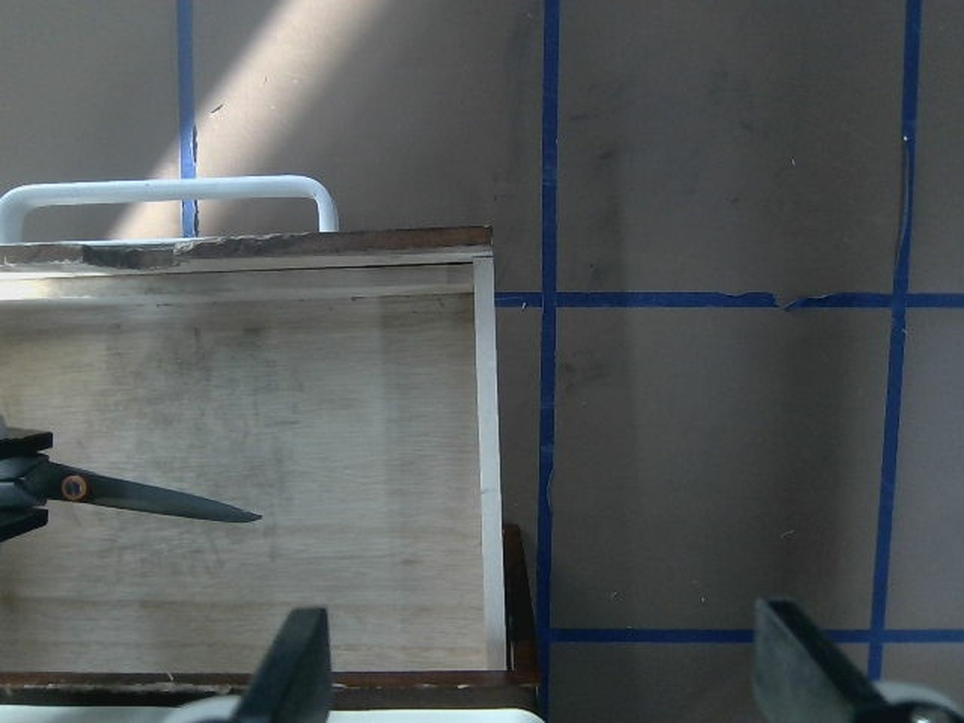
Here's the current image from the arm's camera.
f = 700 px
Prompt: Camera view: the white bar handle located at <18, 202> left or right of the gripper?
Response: I'd say left.

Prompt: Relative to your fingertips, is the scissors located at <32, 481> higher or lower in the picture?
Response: The scissors located at <32, 481> is higher in the picture.

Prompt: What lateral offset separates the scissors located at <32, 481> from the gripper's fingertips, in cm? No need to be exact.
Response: My estimate is 20 centimetres left.

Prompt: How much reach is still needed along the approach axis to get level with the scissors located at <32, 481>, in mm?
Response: Still 128 millimetres.

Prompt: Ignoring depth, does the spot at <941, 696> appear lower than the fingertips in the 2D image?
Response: Yes.

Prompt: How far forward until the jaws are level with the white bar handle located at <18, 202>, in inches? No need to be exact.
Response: The white bar handle located at <18, 202>: 7 inches.

